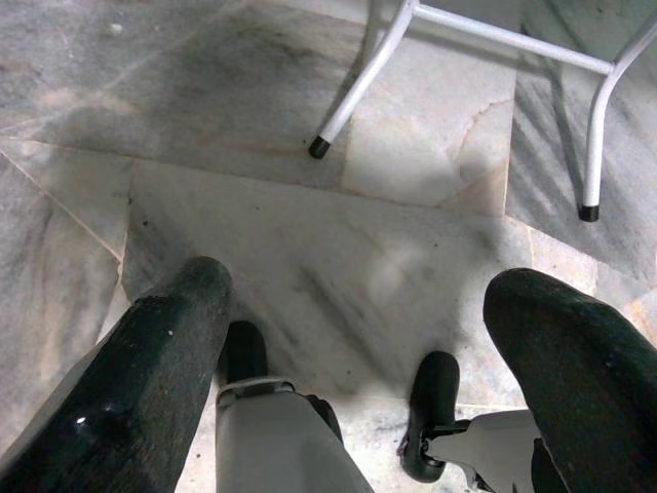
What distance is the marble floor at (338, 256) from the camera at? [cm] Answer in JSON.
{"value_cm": 67.9}
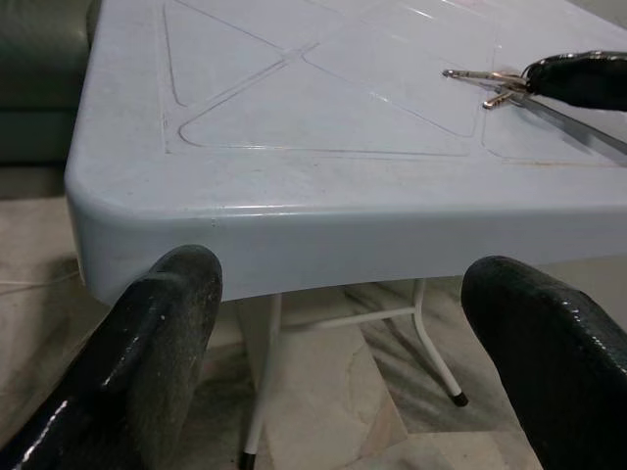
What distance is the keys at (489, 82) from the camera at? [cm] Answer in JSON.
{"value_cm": 28.7}
